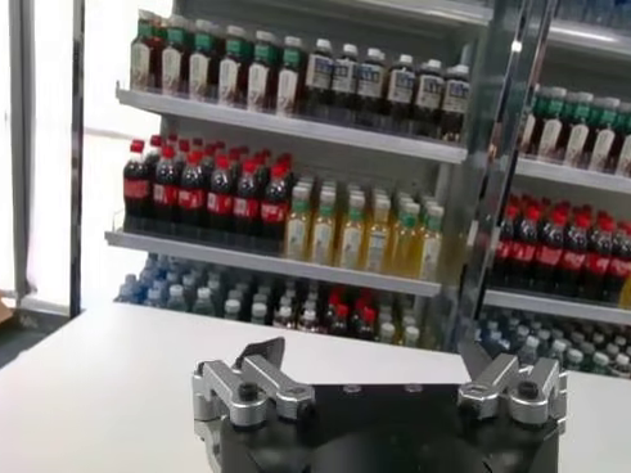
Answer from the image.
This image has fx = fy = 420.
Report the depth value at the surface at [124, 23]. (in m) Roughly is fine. Roughly 1.53 meters from the viewpoint.
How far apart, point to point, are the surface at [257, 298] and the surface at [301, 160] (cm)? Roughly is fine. 46 centimeters
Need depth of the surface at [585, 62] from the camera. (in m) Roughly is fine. Estimated at 1.15 meters.
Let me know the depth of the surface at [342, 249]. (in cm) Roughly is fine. It's 112 centimeters away.
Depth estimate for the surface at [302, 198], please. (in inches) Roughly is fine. The surface at [302, 198] sits about 43 inches away.
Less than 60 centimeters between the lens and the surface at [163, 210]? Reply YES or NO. NO
